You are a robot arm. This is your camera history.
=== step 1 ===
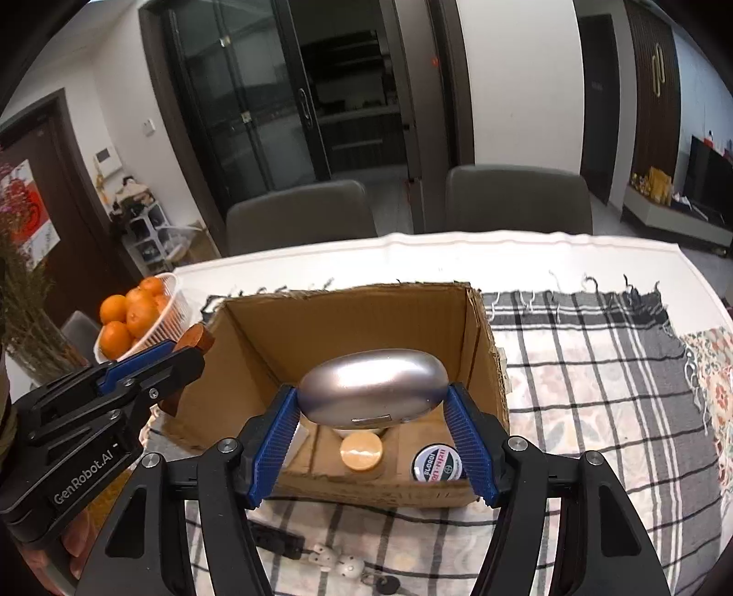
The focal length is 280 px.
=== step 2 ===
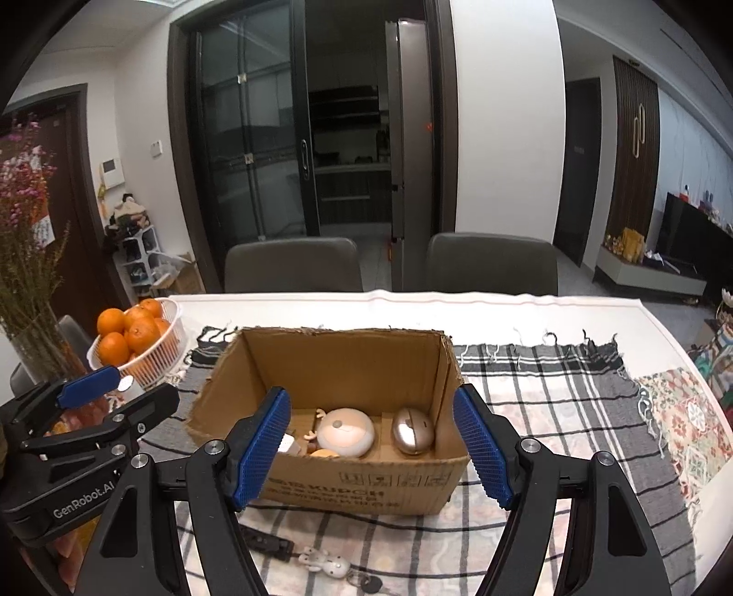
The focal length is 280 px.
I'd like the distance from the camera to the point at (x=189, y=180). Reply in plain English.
The point at (x=189, y=180) lies at roughly 1294 mm from the camera.
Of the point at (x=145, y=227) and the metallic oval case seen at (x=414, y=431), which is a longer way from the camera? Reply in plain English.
Comparing how far the point at (x=145, y=227) and the metallic oval case seen at (x=414, y=431) are from the camera, the farther is the point at (x=145, y=227).
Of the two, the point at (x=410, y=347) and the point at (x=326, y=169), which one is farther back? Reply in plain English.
Of the pair the point at (x=410, y=347) and the point at (x=326, y=169), the one farther out is the point at (x=326, y=169).
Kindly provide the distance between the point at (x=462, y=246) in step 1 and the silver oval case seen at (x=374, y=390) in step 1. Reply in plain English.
The vector from the point at (x=462, y=246) in step 1 to the silver oval case seen at (x=374, y=390) in step 1 has a length of 462 mm.
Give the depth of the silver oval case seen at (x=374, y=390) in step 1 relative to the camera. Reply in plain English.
The scene depth at the silver oval case seen at (x=374, y=390) in step 1 is 98 mm.
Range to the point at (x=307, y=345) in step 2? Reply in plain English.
Relative to the camera, the point at (x=307, y=345) in step 2 sits at a depth of 303 mm.
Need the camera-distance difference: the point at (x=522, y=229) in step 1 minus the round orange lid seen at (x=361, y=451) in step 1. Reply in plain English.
Taking the round orange lid seen at (x=361, y=451) in step 1 as the reference, the point at (x=522, y=229) in step 1 is farther away by 296 mm.
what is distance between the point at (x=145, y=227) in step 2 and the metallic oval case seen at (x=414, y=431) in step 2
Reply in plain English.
Measured in 3D, the distance from the point at (x=145, y=227) in step 2 to the metallic oval case seen at (x=414, y=431) in step 2 is 1932 mm.
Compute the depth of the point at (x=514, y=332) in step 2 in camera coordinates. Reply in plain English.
Along the camera's viewing axis, the point at (x=514, y=332) in step 2 is 499 mm out.
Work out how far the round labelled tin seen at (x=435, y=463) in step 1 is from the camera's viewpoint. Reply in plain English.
Seen from the camera, the round labelled tin seen at (x=435, y=463) in step 1 lies at a depth of 222 mm.
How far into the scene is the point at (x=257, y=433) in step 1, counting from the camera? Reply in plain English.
From the lens, the point at (x=257, y=433) in step 1 is about 77 mm away.
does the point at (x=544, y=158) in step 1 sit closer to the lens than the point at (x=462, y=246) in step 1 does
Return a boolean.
False
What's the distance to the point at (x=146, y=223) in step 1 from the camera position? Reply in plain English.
The camera sees the point at (x=146, y=223) in step 1 at a depth of 1246 mm.
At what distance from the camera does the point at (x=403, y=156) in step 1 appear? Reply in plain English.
The z-distance from the camera to the point at (x=403, y=156) in step 1 is 2811 mm.
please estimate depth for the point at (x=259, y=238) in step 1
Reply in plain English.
Seen from the camera, the point at (x=259, y=238) in step 1 lies at a depth of 617 mm.
